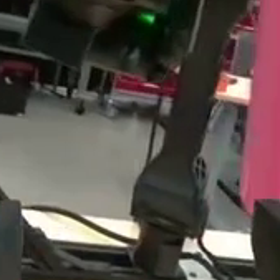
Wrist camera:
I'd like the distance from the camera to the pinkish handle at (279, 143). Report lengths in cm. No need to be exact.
Its depth is about 12 centimeters.
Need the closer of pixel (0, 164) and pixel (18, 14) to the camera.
Pixel (0, 164).
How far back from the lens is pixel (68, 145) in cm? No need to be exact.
I'd say 341 centimeters.
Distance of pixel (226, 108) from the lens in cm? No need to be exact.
It's 290 centimeters away.
